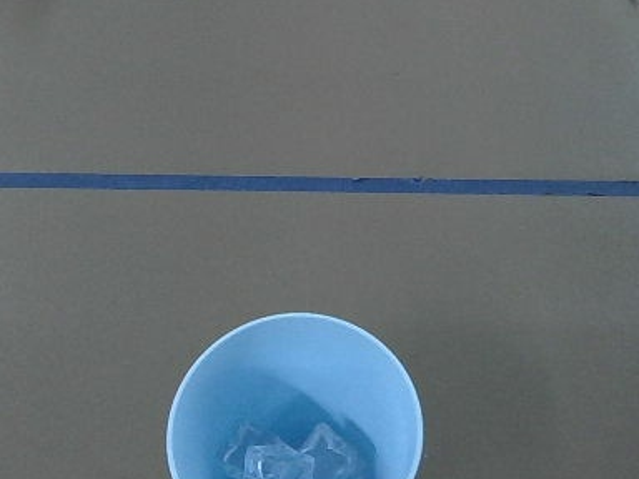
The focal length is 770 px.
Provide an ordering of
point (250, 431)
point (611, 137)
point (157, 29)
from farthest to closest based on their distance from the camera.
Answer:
1. point (157, 29)
2. point (611, 137)
3. point (250, 431)

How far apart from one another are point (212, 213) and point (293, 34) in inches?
5.35

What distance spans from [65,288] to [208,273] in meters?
0.065

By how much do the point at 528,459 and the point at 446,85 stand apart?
0.213 meters

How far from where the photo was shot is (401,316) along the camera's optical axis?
0.346 meters

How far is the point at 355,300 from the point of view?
351 millimetres

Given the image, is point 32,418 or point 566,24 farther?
point 566,24

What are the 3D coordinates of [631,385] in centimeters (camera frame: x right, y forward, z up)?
(13.3, 32.6, -6.2)

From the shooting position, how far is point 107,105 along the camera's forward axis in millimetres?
422

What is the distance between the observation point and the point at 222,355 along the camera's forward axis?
0.246 meters

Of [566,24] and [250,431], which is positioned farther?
[566,24]

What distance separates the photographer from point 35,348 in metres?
0.337

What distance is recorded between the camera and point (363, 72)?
1.431 ft

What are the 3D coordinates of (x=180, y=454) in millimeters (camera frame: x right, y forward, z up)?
(-42, 232, -65)

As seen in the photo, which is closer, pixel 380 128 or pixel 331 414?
pixel 331 414

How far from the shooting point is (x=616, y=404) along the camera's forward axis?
321 mm

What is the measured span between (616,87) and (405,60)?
11.8cm

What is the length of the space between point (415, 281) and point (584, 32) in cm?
20.6

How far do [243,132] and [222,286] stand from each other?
96mm

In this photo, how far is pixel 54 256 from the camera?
1.197ft

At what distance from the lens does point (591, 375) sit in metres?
0.329

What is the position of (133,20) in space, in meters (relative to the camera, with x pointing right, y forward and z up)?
(-0.109, 0.461, 0.129)

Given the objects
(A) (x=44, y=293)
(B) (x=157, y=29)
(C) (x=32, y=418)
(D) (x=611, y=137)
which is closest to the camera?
(C) (x=32, y=418)
